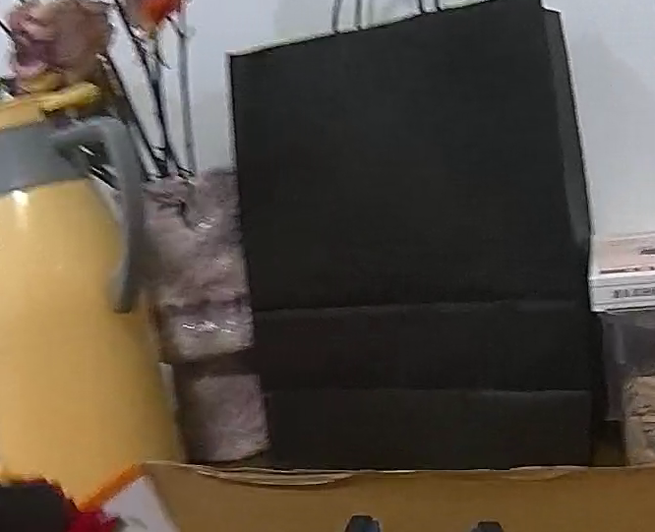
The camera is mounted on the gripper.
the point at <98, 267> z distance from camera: 47.5 centimeters
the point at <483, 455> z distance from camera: 49.7 centimeters
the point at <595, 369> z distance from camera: 46.3 centimeters
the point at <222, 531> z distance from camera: 42.2 centimeters
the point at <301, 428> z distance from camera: 56.8 centimeters
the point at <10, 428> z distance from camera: 46.4 centimeters
